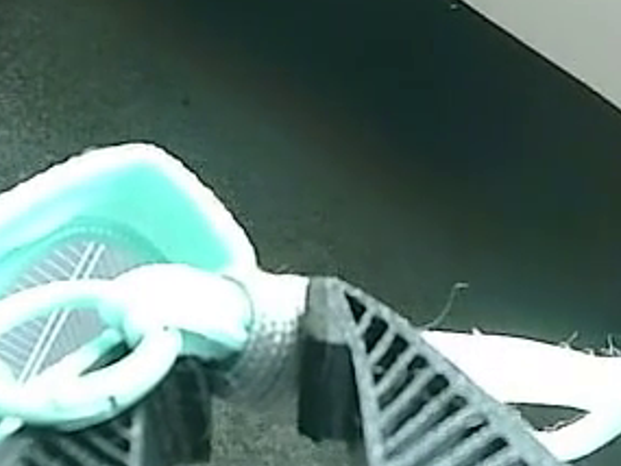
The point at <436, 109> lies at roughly 32 cm from the camera.
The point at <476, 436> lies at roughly 10 cm from the camera.
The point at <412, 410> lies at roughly 11 cm from the camera.
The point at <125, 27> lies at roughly 31 cm from the camera.
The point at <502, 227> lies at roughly 30 cm from the camera.
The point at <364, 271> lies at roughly 29 cm from the camera.
